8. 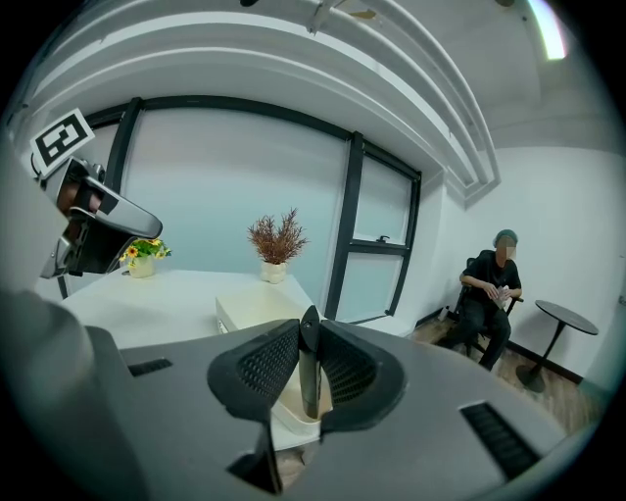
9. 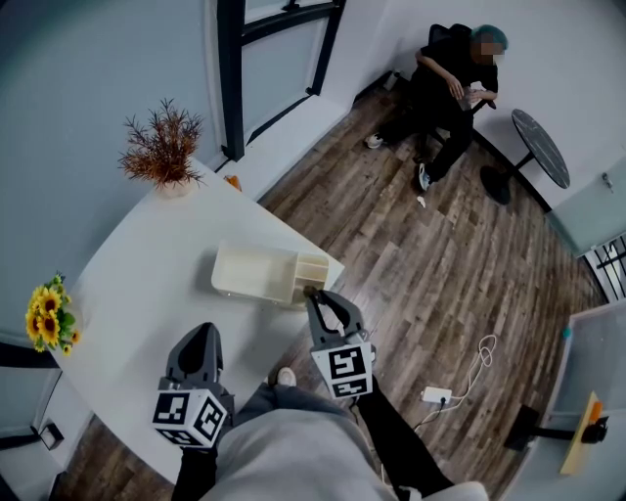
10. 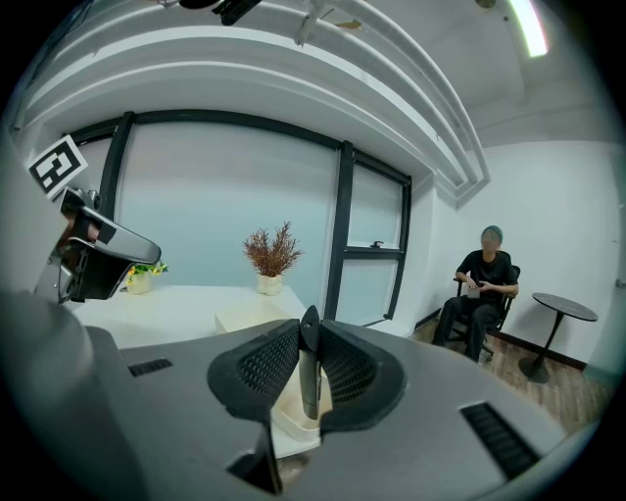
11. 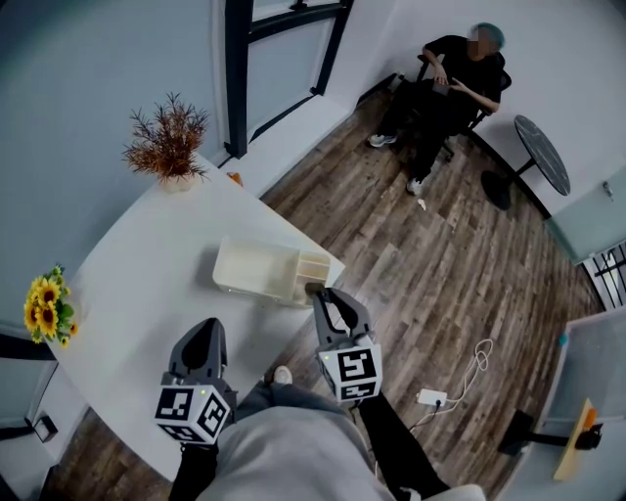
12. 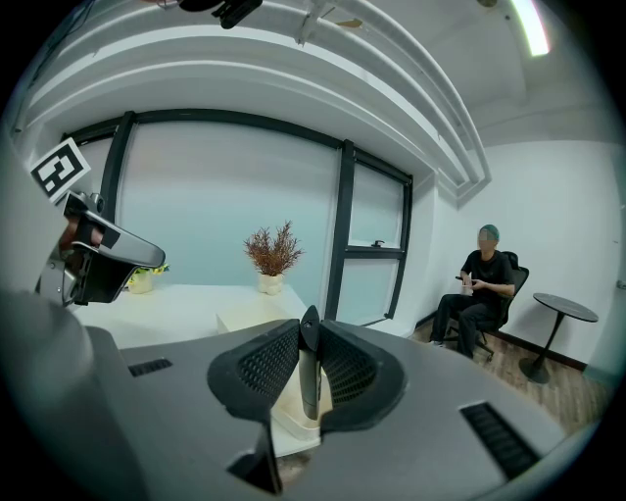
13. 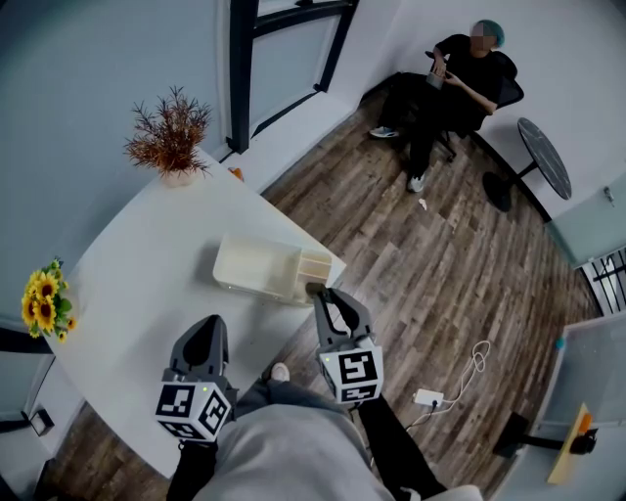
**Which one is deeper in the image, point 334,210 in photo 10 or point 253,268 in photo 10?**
Point 334,210 in photo 10 is the more distant one.

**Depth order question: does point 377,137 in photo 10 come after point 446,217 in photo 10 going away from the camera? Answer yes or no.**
No.

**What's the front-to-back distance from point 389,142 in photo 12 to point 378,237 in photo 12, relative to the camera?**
That's about 46.0cm.

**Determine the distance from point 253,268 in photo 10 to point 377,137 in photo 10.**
Roughly 130.5cm in a straight line.

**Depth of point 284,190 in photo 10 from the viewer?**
Roughly 97.6cm.

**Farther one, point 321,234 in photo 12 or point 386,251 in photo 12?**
The farther one is point 386,251 in photo 12.

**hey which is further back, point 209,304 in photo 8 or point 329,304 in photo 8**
Point 329,304 in photo 8 lies farther out.

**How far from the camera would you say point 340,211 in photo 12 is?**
Roughly 107.6cm from the viewpoint.

